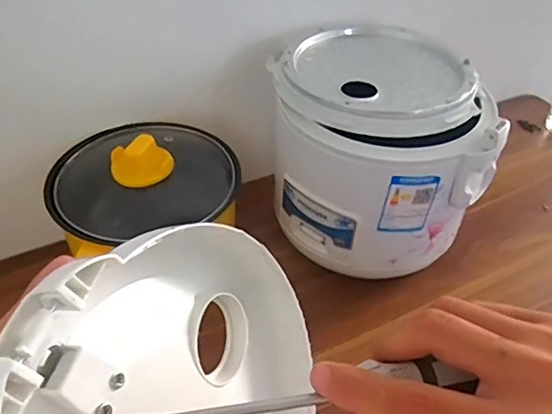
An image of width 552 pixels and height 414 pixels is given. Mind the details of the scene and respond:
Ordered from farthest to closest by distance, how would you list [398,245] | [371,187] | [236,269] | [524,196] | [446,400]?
[524,196] > [398,245] > [371,187] > [236,269] > [446,400]

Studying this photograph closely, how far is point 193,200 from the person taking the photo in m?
0.55

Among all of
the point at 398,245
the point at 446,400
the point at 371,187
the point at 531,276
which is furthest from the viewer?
the point at 531,276

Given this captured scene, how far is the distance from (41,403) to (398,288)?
16.57 inches

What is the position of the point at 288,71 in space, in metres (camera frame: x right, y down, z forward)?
(0.012, -0.129, 0.497)

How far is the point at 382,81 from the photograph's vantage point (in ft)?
1.63

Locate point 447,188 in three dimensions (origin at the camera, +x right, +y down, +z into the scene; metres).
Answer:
(0.151, -0.016, 0.458)

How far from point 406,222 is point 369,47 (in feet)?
0.66

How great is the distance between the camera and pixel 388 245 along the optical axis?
0.49 metres

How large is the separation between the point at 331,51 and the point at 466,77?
137 mm

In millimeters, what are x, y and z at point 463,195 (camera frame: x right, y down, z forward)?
(168, -11, 468)

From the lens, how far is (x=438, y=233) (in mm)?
509

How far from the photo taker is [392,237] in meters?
0.49

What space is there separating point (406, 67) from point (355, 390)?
0.40 m

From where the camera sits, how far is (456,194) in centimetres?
46.6

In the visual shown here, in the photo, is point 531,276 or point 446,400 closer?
point 446,400

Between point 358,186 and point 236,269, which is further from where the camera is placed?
point 358,186

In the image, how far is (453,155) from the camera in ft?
1.43

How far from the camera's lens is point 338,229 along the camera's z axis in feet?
1.61

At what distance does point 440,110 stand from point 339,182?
4.21 inches

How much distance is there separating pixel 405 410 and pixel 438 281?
0.39 meters

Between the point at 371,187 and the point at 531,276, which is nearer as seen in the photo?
the point at 371,187

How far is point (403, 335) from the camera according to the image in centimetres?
22.0
